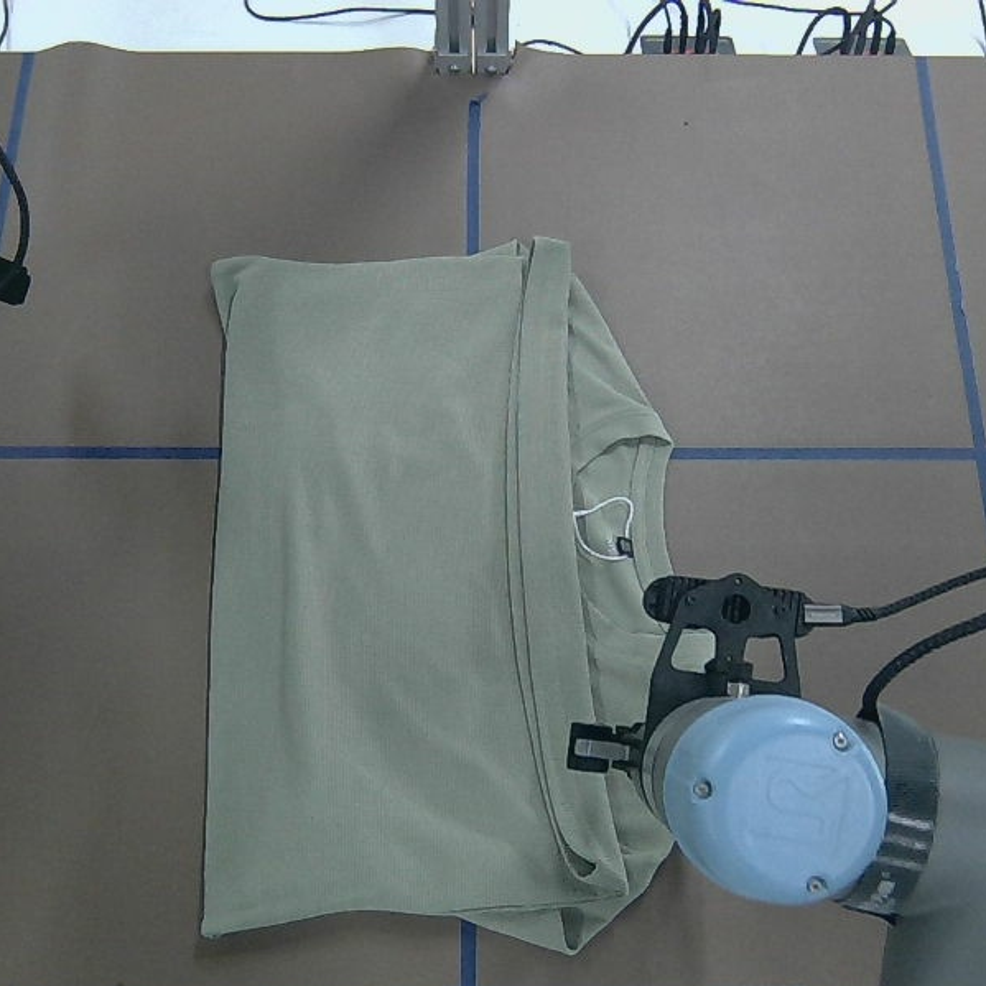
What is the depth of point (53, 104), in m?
1.012
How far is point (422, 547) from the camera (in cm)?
86.0
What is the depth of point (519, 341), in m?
0.928
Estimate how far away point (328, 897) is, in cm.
75.6
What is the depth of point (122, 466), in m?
0.893
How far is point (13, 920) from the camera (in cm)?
76.8
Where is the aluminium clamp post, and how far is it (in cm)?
(471, 35), 99.0 cm
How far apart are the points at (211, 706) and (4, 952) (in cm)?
20.7
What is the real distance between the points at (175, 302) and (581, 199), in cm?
35.3
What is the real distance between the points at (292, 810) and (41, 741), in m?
0.196
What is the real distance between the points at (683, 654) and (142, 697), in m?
0.390
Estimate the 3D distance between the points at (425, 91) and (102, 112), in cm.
28.3
